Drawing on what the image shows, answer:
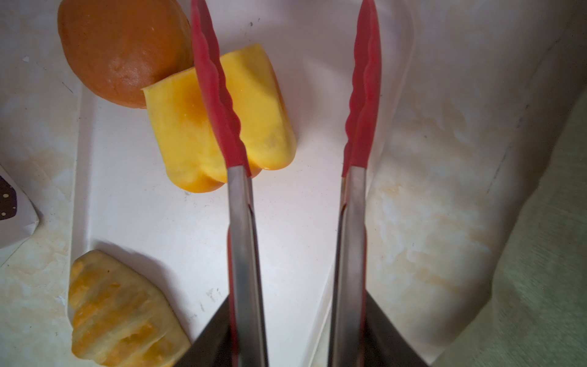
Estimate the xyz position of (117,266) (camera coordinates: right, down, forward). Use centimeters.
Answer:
(-17.9, 8.1, 20.7)

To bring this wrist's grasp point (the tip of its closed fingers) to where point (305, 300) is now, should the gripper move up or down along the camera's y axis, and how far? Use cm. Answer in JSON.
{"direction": "down", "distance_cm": 6.2}

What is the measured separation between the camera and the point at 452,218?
183 millimetres

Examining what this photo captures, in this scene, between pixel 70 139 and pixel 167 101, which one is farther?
pixel 70 139

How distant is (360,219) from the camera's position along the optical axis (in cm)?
7.3

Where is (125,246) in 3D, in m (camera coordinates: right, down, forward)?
(-0.181, 0.065, 0.218)

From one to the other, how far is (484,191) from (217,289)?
26.5cm

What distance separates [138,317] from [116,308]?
0.064ft

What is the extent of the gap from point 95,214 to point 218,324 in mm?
234

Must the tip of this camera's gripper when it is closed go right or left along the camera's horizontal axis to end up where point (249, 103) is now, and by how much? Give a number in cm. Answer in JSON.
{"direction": "left", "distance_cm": 3.0}

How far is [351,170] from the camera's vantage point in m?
0.08

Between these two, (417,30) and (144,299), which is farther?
(144,299)

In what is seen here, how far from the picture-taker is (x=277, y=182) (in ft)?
0.63

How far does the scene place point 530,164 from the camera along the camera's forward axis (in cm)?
17.0

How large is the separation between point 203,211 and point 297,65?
0.509 ft

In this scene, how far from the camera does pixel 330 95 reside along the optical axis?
0.583ft

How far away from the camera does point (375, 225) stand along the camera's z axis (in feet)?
0.62

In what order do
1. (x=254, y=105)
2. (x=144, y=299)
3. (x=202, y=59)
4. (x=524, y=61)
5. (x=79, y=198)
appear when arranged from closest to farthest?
1. (x=202, y=59)
2. (x=254, y=105)
3. (x=524, y=61)
4. (x=144, y=299)
5. (x=79, y=198)

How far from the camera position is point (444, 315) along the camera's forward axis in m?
0.20

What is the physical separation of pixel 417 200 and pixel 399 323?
0.12m

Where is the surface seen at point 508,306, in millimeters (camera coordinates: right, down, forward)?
(135, 75, 130)

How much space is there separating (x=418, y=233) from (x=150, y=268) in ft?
0.89

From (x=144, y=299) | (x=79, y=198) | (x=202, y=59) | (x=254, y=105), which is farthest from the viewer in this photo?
(x=79, y=198)

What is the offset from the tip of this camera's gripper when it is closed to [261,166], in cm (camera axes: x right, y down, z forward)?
(-2.4, -6.0, 5.0)

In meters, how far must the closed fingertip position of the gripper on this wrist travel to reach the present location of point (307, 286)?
0.12

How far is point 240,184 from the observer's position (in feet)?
0.24
